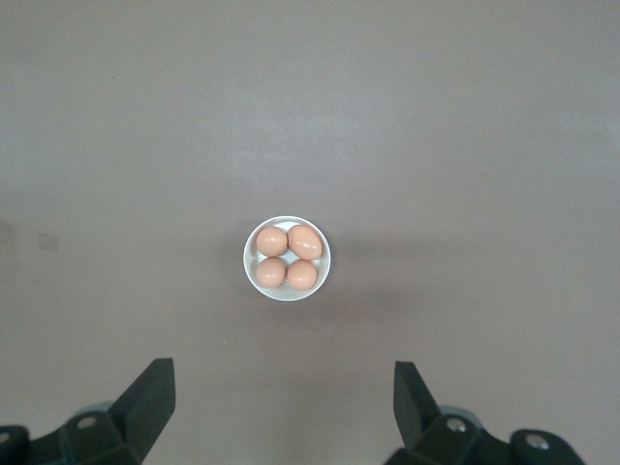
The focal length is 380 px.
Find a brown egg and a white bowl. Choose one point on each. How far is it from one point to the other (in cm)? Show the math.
Brown egg: pixel (304, 242), depth ≈ 51.2 cm
White bowl: pixel (283, 293), depth ≈ 52.1 cm
Offset in the image plane ≈ 7.6 cm
Depth offset = 52.1 - 51.2 = 0.9 cm
Total distance = sqrt(offset in the image plane^2 + depth offset^2) = sqrt(7.6^2 + 0.9^2) = 7.7 cm
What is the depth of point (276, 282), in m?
0.51
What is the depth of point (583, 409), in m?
0.59
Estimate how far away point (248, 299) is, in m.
0.57
